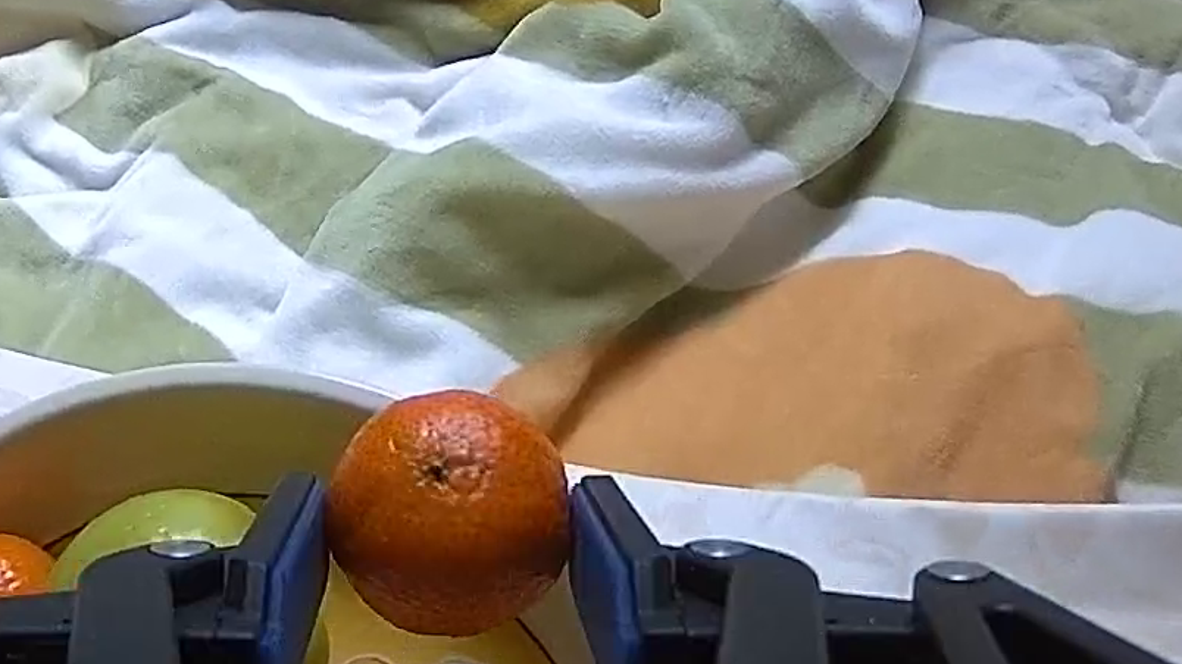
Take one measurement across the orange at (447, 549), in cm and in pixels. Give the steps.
Real size ≈ 3.1 cm
Opposite edges: (447, 391), (447, 636)
Apparent size = 636 - 391 = 245 px
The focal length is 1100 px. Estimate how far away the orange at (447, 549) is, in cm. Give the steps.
Depth = focal length × real size / apparent size = 1100 × 3.1 / 245 = 13.9 cm
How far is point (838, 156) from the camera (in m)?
0.445
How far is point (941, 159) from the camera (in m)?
0.463
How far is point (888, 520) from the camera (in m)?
0.222
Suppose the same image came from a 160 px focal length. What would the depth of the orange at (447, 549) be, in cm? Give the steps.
Depth = focal length × real size / apparent size = 160 × 3.1 / 245 = 2.0 cm
